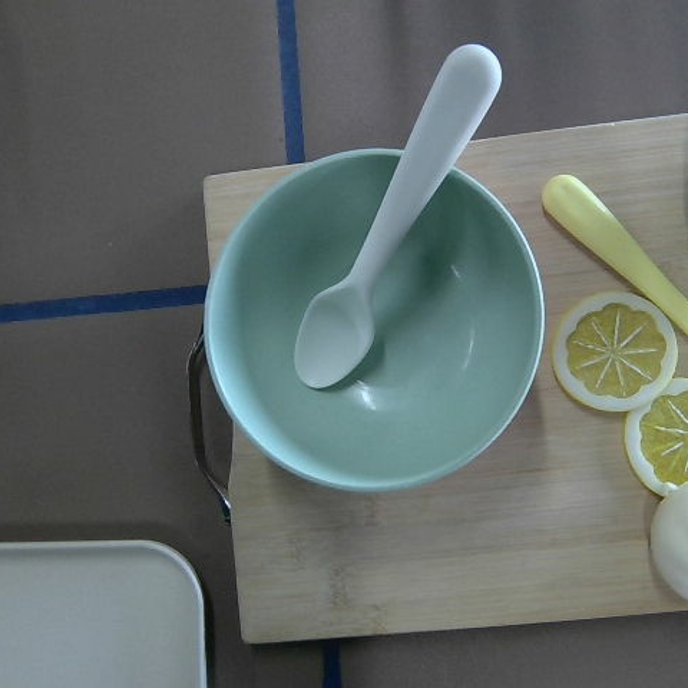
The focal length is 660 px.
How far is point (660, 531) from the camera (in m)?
0.303
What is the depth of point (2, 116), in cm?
37.0
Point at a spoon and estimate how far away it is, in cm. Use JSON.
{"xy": [369, 316], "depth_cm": 28.9}
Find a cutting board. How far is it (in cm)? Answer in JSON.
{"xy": [513, 545], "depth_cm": 32.3}
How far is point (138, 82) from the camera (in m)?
0.365
